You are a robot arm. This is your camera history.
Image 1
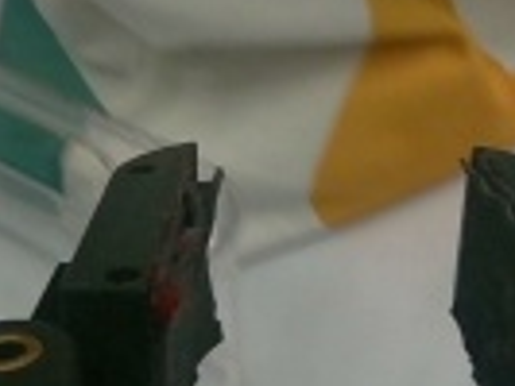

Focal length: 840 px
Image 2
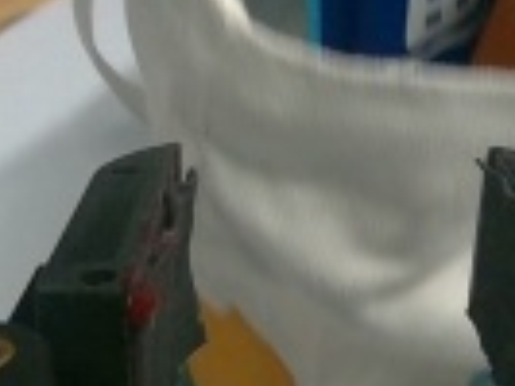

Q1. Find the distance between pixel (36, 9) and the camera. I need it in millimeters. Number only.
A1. 488

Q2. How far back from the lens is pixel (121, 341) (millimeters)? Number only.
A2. 75

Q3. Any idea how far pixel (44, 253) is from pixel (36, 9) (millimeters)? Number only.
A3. 202

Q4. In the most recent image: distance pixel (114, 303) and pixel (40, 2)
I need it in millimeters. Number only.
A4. 452

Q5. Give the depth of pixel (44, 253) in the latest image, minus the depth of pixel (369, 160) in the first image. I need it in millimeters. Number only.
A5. 112

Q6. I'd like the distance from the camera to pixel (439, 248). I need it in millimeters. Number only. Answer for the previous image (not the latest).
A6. 243

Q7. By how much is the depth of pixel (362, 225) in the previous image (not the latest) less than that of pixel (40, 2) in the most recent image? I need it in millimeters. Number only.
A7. 247

